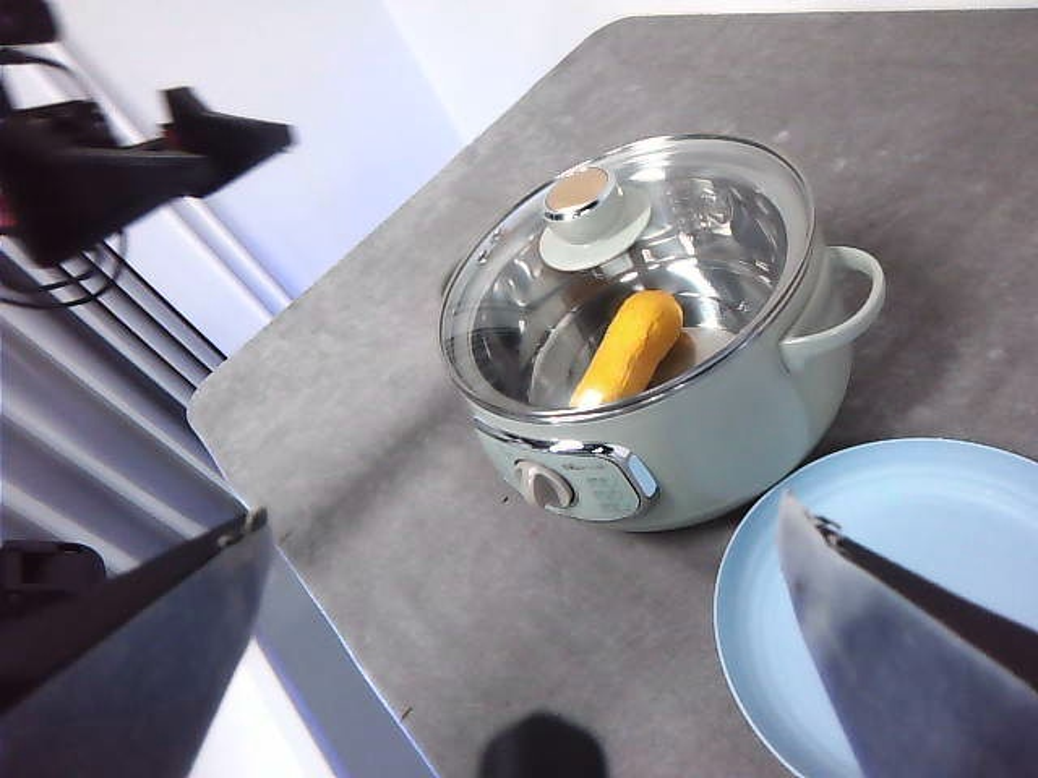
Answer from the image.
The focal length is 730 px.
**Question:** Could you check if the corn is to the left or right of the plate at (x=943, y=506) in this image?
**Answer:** left

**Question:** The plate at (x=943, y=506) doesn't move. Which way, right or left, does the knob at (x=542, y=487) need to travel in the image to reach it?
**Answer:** right

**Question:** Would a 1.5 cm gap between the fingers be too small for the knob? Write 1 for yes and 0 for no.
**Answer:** 1

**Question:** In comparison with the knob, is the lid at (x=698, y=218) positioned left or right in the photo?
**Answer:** right

